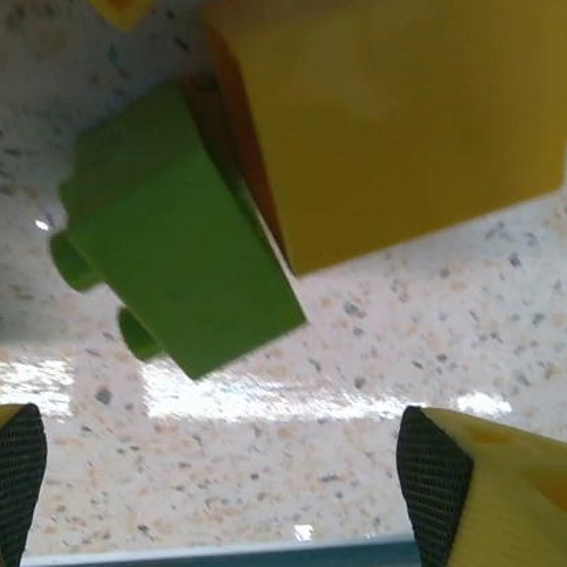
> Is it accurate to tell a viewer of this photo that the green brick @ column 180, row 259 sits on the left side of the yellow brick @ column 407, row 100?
Yes.
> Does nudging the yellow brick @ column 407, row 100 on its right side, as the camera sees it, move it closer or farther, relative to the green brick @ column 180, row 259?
Closer.
